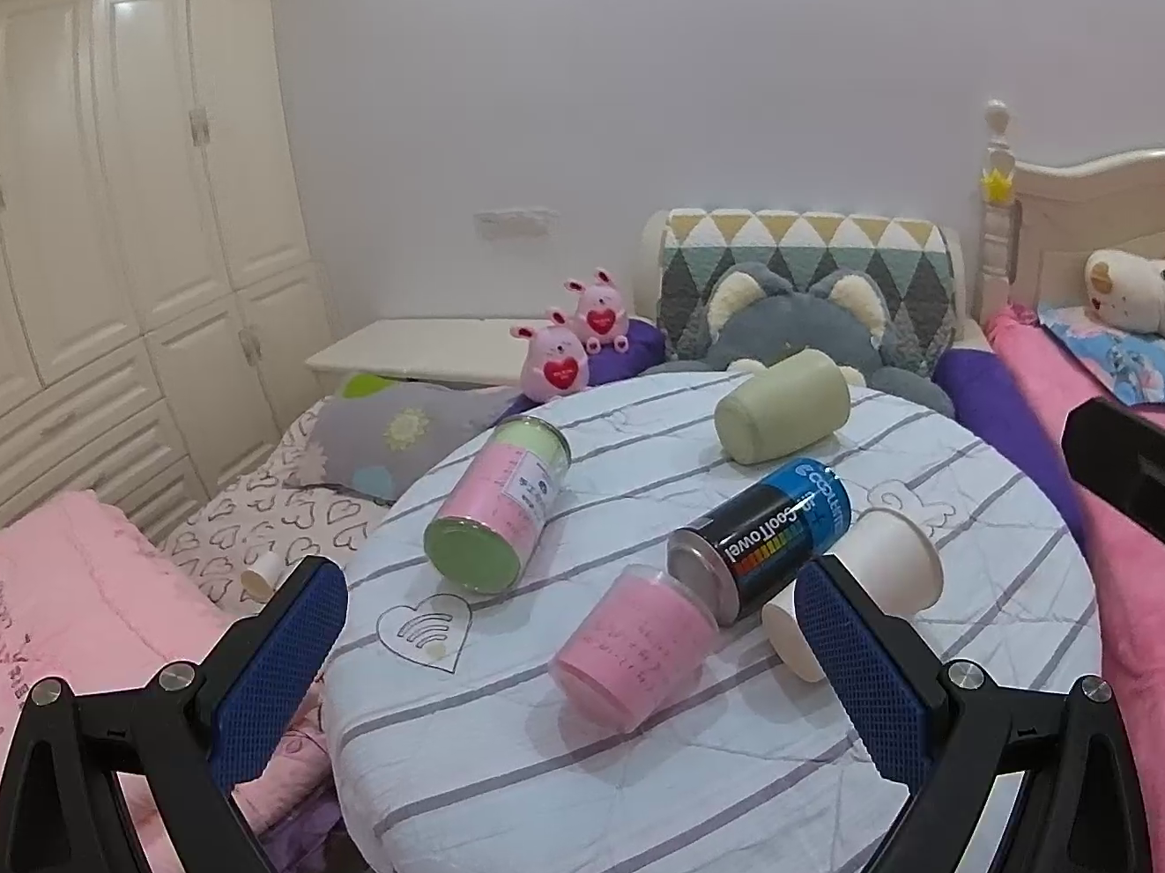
Ignore everything else; how wide is the can located at <483, 533>?
6.1 cm
closer to camera: the white paper cup located at <885, 549> or the can located at <483, 533>?
the white paper cup
